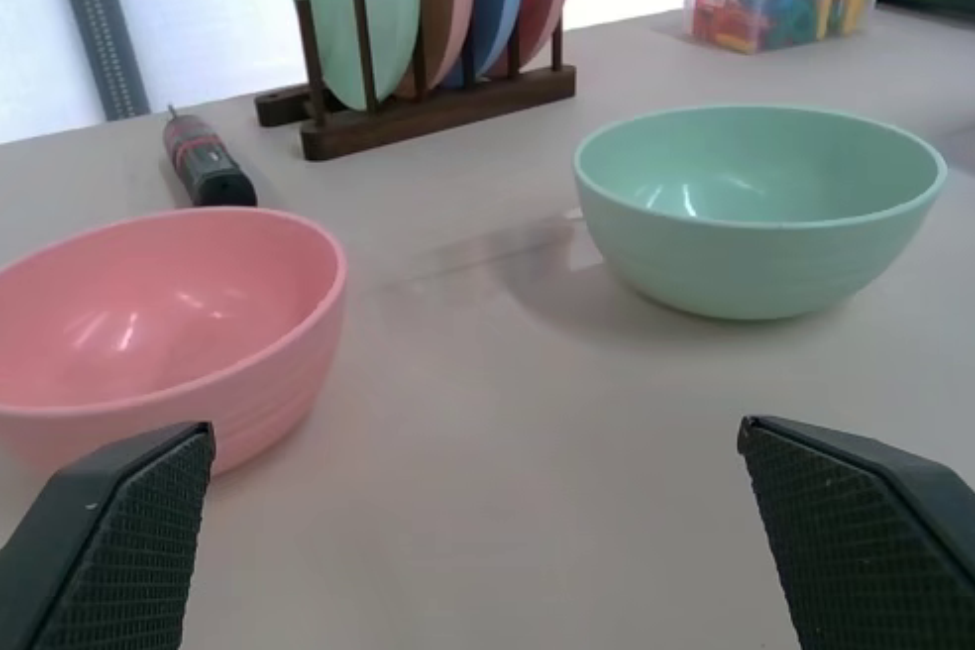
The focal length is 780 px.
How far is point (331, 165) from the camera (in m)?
0.54
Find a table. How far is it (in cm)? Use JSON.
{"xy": [534, 496], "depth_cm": 24.5}
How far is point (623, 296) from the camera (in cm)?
34.2
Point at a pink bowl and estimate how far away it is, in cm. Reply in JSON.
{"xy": [145, 333], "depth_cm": 32.1}
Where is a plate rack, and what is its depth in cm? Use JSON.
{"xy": [442, 111], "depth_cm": 54.1}
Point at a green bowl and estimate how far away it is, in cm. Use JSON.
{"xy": [759, 209], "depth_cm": 36.4}
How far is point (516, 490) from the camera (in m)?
0.25
